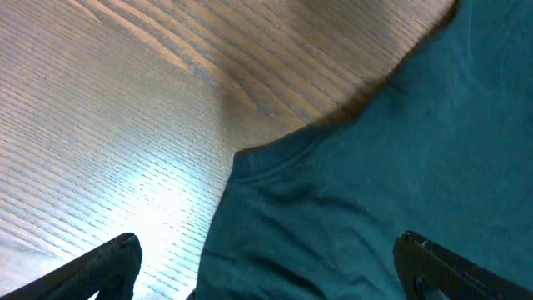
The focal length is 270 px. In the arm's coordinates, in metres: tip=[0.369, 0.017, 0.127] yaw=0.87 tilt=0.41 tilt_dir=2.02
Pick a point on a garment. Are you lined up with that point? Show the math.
Garment: pixel (420, 167)
Spot straight below the gripper: (239, 176)
Offset right in the picture ≈ 0.171 m
Offset up in the picture ≈ 0.005 m
Picture right, in the arm's axes = (cos(yaw), sin(yaw)) = (cos(0.87), sin(0.87)) = (0.645, 0.764)
Picture up, in the arm's axes = (-sin(yaw), cos(yaw)) = (-0.764, 0.645)
Move = offset right × picture right + offset up × picture up = 0.171 × (0.645, 0.764) + 0.005 × (-0.764, 0.645) = (0.106, 0.134) m
Target = tip + move = (0.369, 0.017) + (0.106, 0.134) = (0.475, 0.151) m
Distance to move = √(0.106² + 0.134²) = 0.171 m
Lined up (within 0.02 m)? 0.171 ≥ 0.02, so no
